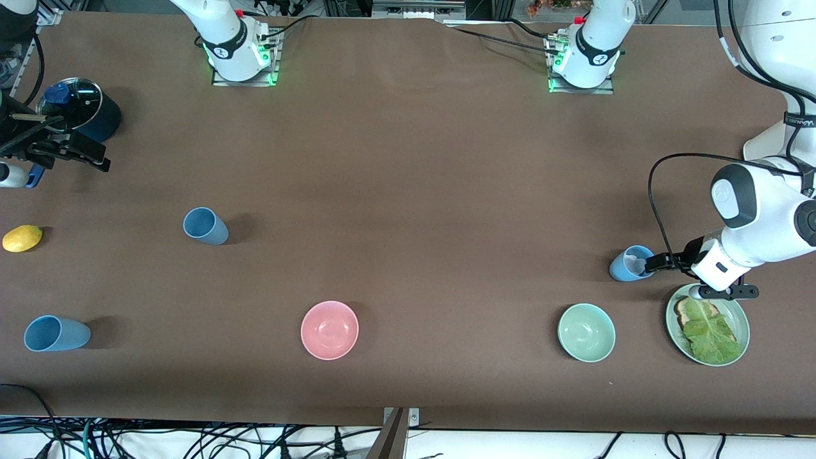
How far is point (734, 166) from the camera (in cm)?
70.3
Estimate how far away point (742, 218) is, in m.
0.691
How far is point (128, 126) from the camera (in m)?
1.200
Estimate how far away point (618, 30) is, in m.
1.053
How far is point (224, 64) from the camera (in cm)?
119.5
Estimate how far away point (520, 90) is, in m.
1.241
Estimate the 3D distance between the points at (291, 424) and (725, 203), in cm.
97.9
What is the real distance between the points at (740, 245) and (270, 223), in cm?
102.0
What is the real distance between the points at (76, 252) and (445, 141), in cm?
102.5
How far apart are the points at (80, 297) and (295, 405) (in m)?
0.616
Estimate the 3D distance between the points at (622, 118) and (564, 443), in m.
0.899
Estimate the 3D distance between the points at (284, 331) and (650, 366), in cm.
88.7
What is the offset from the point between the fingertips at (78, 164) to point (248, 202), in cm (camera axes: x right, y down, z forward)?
11.0, 3.3, 44.5
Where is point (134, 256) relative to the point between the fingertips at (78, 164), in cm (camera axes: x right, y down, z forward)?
-16.9, 17.7, 39.7
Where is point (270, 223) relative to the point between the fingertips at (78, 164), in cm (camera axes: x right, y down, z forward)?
17.5, 9.0, 42.5
